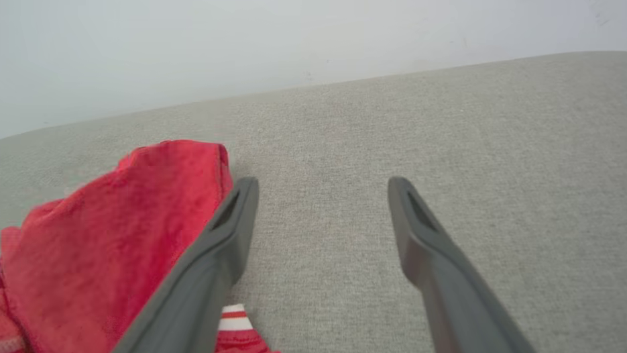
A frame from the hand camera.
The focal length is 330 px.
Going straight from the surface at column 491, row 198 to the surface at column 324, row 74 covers forty-two centimetres.
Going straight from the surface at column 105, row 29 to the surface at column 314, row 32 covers thirty-seven centimetres.
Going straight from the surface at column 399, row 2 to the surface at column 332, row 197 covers thirty-nine centimetres.
